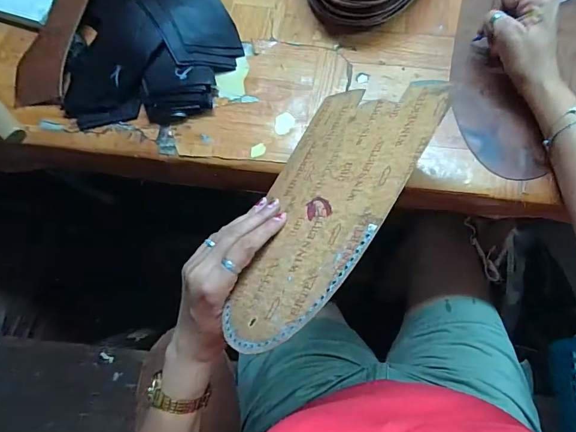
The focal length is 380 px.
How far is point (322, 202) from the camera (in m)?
0.330
